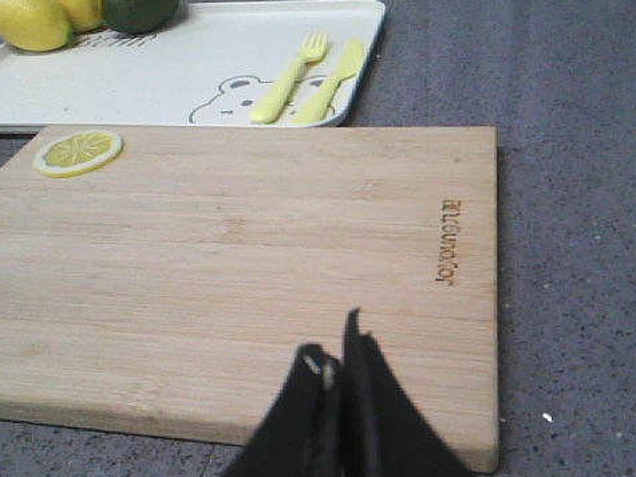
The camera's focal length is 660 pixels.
### Identify the one closer to the camera: the spot at (564, 425) or the spot at (10, 4). Reply in plain English.
The spot at (564, 425) is nearer.

### i need the depth for the spot at (255, 287)
Measure in mm. Roughly is fine. Reply in plain English.
332 millimeters.

### Work out how far the spot at (564, 425) is from the spot at (82, 48). Measure in mm. Roughly is fine. Reply in plain English.
I'd say 585 millimeters.

### Verify: the spot at (344, 87) has smaller depth from the camera than the spot at (95, 181).
Nope

